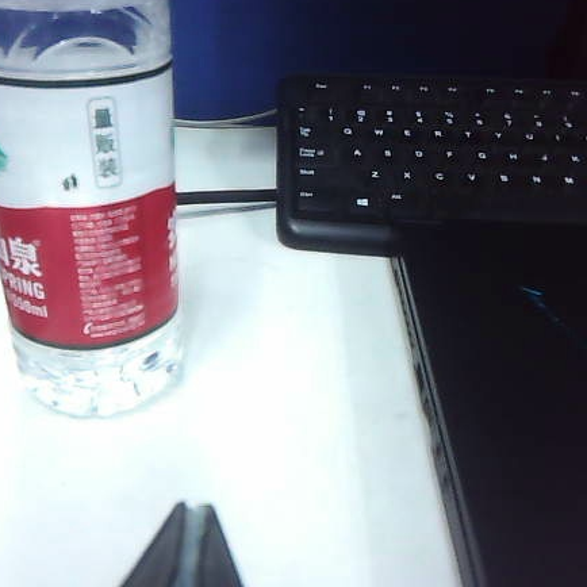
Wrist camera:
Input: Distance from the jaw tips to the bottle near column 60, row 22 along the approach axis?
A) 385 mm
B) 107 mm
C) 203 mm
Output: B
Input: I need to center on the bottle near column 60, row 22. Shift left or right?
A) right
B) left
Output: B
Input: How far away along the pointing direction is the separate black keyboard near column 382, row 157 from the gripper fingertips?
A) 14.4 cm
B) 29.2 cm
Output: B
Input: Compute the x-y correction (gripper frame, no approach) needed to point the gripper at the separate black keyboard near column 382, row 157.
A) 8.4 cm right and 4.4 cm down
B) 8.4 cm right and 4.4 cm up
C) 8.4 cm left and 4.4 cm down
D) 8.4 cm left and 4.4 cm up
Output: A
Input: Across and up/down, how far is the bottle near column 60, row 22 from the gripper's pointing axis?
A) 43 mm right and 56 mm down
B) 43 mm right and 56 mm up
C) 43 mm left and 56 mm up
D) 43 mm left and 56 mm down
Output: C
